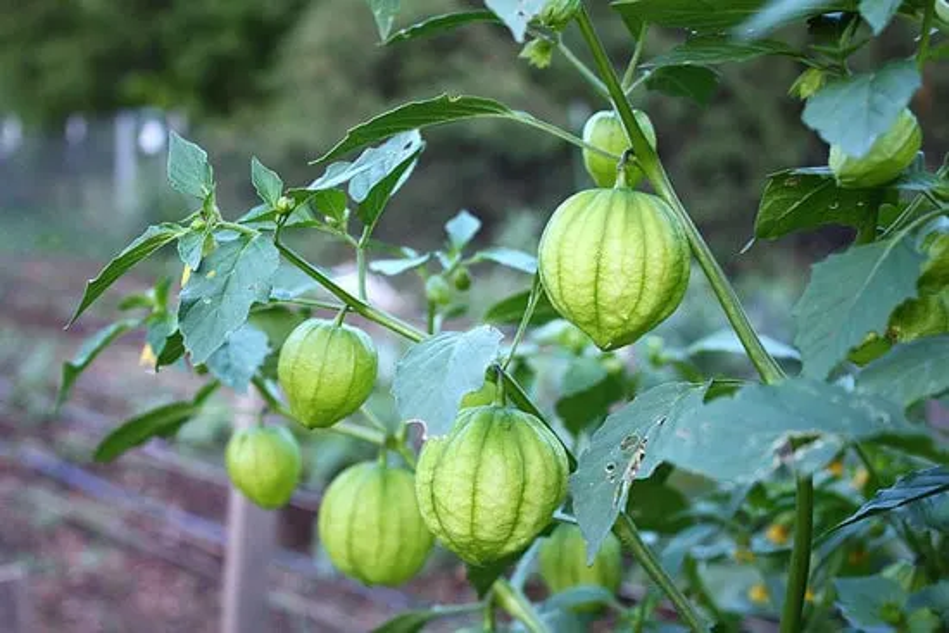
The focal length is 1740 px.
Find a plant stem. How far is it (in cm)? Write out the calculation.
Pixel: (680, 211)
Endpoints: (577, 18), (773, 380)
Apparent size = √((773 - 577)² + (380 - 18)²) = 412 px
Actual size ≈ 12.0 cm
Depth = focal length · actual size / apparent size = 1740 · 12.0 / 412 = 50.7 cm
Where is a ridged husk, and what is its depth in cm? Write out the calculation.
Pixel: (615, 264)
Endpoints: (599, 190), (630, 342)
Apparent size = √((630 - 599)² + (342 - 190)²) = 155 px
Actual size ≈ 4.5 cm
Depth = focal length · actual size / apparent size = 1740 · 4.5 / 155 = 50.5 cm
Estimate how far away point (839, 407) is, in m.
0.412
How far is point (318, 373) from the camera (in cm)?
55.4
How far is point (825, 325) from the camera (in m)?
0.450
